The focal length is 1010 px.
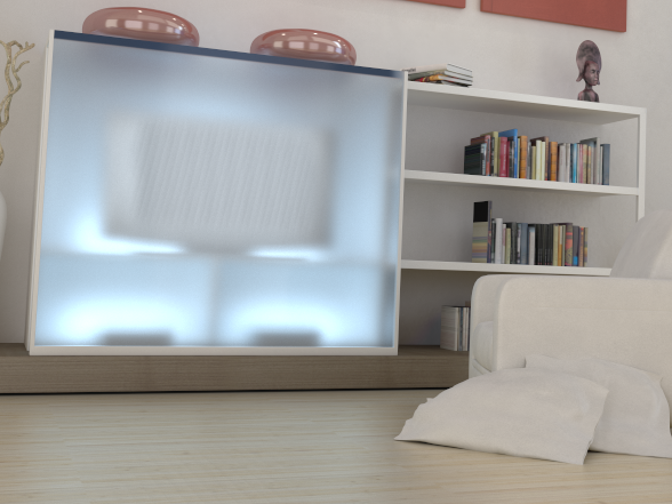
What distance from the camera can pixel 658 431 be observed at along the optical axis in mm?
3388

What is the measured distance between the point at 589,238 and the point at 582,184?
0.64 metres

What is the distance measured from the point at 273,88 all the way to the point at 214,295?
1.00m

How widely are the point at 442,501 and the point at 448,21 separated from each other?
377cm

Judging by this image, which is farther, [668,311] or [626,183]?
[626,183]

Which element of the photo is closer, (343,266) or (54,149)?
(54,149)

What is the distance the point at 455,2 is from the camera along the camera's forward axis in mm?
5752

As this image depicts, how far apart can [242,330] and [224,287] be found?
22 cm

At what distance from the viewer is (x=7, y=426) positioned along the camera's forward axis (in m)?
3.58

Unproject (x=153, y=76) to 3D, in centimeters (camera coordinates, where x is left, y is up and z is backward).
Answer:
(81, 79, -458)

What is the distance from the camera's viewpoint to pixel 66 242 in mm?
4463

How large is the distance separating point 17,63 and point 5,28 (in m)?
0.18

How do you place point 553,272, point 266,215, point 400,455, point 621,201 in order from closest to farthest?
point 400,455 → point 266,215 → point 553,272 → point 621,201

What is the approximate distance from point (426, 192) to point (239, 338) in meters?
1.59

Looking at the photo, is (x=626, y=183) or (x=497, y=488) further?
(x=626, y=183)

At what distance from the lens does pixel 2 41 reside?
15.4 feet

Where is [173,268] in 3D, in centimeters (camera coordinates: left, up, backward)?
(72, -7, -460)

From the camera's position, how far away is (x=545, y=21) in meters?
5.98

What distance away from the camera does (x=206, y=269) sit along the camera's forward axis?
465 cm

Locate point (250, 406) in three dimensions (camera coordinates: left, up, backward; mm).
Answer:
(344, -629, -4233)

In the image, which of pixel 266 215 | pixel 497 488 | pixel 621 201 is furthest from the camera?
pixel 621 201

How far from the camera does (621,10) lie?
6.11m

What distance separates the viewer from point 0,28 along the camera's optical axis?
502cm
